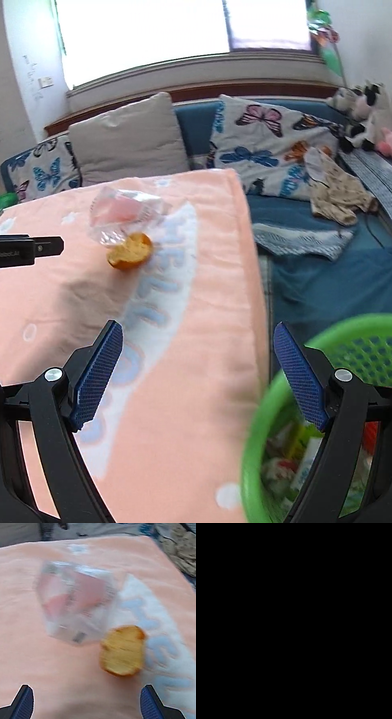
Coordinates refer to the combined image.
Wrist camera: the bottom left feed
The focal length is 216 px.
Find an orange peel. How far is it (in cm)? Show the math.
Location: (123, 650)
Edges: (100, 649), (144, 652)
Size in the image = √((144 − 100)² + (652 − 649)²) = 44 px
Physical size ≈ 4.9 cm
Distance = focal length × physical size ÷ size in the image = 216 × 4.9 ÷ 44 = 24.1 cm
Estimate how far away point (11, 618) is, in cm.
27.4
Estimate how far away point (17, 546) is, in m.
0.368
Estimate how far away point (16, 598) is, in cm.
29.5
